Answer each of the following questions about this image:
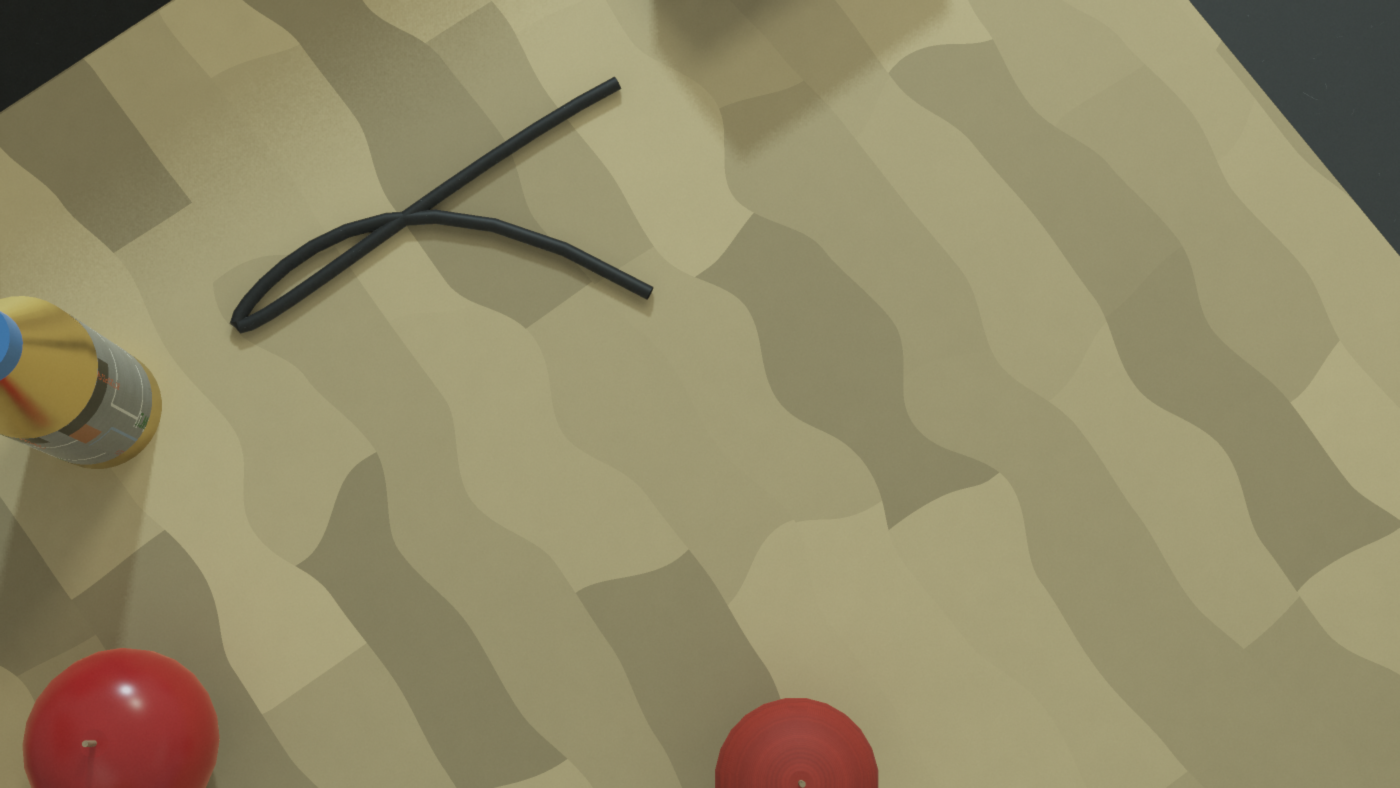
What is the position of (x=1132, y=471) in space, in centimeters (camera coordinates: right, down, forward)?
(20.0, 3.6, 79.7)

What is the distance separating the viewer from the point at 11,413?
684 mm

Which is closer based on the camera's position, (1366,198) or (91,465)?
(91,465)

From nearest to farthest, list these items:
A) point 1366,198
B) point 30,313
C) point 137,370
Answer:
point 30,313 < point 137,370 < point 1366,198

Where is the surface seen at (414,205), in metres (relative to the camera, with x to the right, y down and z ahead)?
(-0.134, -0.089, 0.812)

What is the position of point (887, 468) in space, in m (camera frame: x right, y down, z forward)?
(0.086, 0.034, 0.796)

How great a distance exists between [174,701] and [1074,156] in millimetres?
477

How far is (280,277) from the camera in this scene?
2.647ft

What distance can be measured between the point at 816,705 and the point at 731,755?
0.04 meters

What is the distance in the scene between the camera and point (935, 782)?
0.77 meters

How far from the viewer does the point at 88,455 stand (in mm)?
760

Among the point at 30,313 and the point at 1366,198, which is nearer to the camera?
the point at 30,313

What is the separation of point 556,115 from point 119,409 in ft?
0.79

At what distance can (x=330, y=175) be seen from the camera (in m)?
0.82

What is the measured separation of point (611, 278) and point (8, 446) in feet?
0.95

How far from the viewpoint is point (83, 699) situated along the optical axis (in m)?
0.71

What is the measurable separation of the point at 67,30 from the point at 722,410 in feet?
2.56

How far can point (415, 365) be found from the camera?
2.639 ft

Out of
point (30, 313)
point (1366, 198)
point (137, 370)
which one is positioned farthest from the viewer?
point (1366, 198)

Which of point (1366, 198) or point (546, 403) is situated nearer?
point (546, 403)

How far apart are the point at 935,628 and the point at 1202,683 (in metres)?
0.12

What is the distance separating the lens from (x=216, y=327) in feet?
2.65

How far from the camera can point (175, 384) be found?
802 mm
